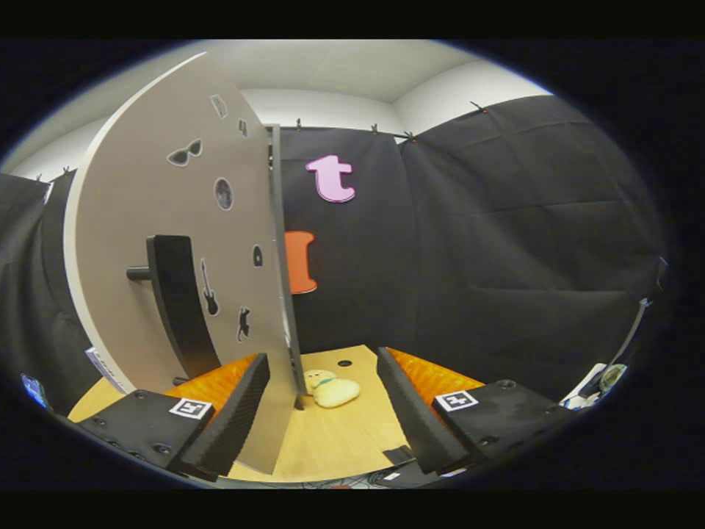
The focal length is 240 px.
I want to know how far the small cream soft toy is from the camera.
22.6 in
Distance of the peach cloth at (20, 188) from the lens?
There isn't a peach cloth in this view.
How far does the camera sit from the surface at (175, 406)?
2.2 in
Where in the image do you see the worktop, and how far from the camera (in inches)?
(334, 433), 17.0 in
In this image, is the surface at (391, 420) over 40 in away from the camera?
no
